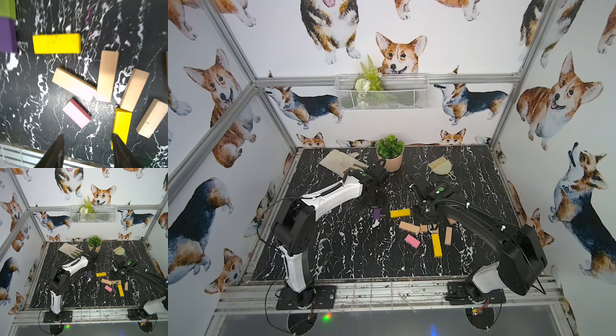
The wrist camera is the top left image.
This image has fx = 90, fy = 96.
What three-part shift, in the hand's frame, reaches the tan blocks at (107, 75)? right by 32 mm, then up by 25 mm, then forward by 100 mm
